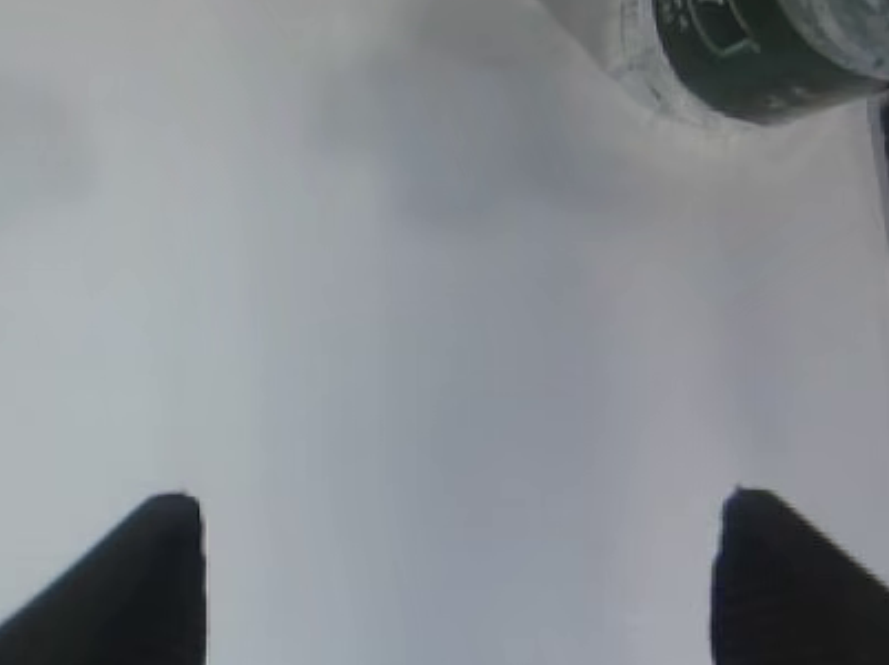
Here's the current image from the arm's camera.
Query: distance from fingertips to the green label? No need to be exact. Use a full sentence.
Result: The green label is located 0.16 m from the end effector's fingertips.
